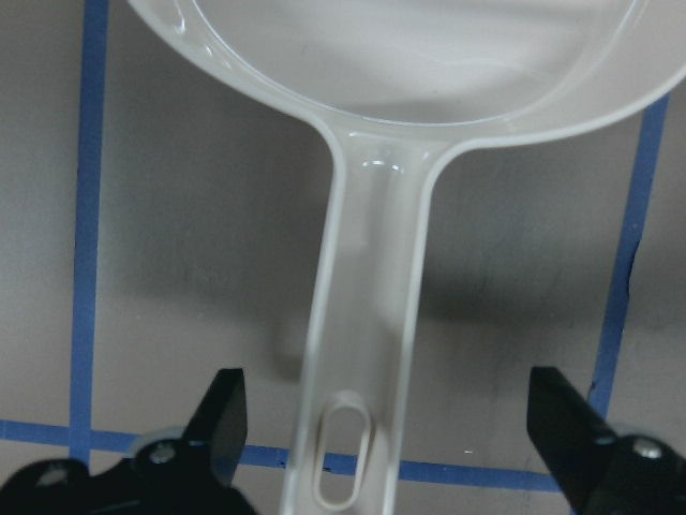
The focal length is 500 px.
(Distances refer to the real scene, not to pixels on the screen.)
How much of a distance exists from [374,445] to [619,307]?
0.130 m

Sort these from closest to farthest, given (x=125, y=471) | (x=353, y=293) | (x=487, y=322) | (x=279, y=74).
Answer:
1. (x=125, y=471)
2. (x=353, y=293)
3. (x=279, y=74)
4. (x=487, y=322)

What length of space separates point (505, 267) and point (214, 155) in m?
0.134

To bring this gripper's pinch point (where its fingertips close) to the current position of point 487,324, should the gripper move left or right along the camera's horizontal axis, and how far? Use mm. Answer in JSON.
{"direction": "right", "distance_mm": 49}

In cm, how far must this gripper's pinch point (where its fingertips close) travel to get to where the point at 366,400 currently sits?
2.3

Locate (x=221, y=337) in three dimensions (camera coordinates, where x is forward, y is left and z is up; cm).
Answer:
(22.1, 5.8, -3.6)

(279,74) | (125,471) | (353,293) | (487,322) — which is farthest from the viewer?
(487,322)

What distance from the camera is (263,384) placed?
0.737 feet

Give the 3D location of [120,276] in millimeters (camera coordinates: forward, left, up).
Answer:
(217, 100, -9)

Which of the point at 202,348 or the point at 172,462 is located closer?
the point at 172,462

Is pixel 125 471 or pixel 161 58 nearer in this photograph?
pixel 125 471

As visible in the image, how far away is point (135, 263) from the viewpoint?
0.216m

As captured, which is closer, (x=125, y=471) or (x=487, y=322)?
(x=125, y=471)

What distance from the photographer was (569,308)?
0.737 ft

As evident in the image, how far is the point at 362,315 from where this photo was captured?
17.3cm

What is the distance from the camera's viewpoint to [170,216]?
0.702 ft

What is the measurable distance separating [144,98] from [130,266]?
0.233ft

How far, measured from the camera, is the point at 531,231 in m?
0.220

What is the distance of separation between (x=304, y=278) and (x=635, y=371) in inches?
6.18

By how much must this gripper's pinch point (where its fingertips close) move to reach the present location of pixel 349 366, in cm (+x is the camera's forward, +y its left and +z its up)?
(1.5, 1.2, 0.0)

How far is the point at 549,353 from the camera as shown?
0.227m

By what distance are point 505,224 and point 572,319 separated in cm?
5.3

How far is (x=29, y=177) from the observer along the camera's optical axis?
0.210 meters

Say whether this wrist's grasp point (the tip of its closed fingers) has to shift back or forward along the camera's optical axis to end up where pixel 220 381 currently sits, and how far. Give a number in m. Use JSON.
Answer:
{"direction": "back", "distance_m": 0.025}

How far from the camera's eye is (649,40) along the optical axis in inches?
8.15

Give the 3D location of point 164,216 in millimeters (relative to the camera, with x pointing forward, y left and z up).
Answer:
(214, 80, 17)

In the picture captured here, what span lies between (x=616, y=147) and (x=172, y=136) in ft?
0.622
